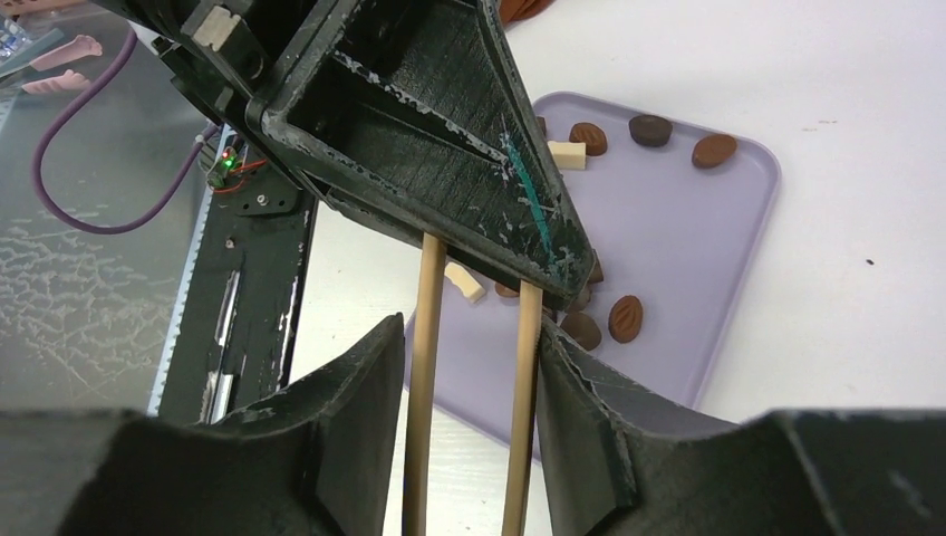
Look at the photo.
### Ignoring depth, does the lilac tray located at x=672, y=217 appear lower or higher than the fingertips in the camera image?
higher

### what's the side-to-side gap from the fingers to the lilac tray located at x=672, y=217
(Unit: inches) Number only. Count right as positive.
+6.5

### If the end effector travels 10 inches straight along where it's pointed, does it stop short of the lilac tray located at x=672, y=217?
no

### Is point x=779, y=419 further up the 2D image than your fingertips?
no

